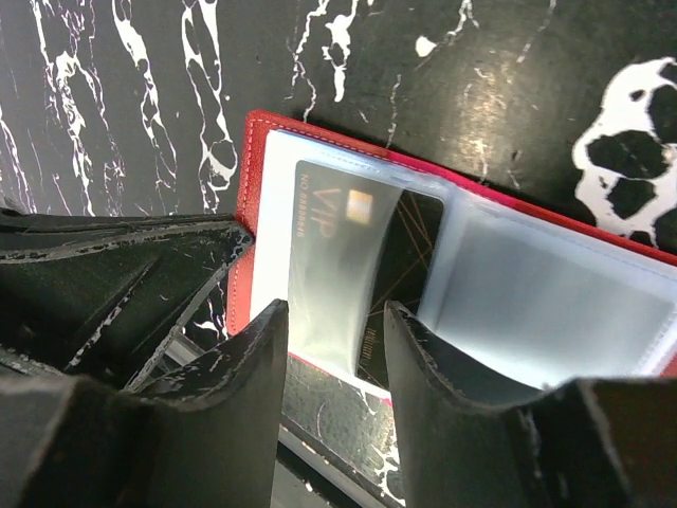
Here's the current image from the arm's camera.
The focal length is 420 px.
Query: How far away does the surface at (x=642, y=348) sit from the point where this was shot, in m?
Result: I'd say 0.108 m.
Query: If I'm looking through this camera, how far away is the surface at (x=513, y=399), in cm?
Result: It's roughly 6.6 cm from the lens.
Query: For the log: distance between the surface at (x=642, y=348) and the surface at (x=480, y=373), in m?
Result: Looks like 0.057 m.
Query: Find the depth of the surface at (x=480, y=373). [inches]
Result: It's roughly 3.3 in from the lens.
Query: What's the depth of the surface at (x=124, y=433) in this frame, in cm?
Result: It's 4.3 cm away.
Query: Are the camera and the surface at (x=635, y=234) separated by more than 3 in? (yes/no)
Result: Yes
